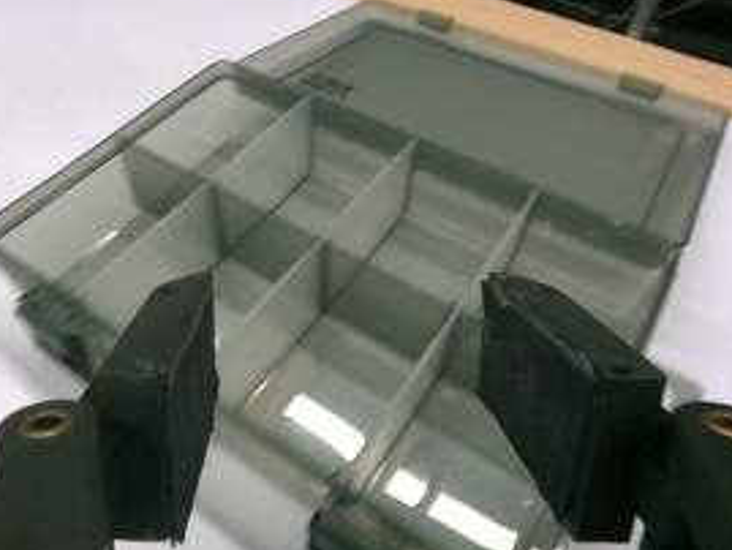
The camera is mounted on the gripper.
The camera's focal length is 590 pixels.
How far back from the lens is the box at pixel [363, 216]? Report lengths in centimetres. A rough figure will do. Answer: about 22 cm
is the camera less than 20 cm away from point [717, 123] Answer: nope
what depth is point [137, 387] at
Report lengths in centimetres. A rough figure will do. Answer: about 7 cm
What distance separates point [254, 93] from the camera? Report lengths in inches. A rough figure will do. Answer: about 10 in
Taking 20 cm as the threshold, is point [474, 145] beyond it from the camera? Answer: yep
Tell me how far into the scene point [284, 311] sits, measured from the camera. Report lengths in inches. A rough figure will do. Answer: about 8 in
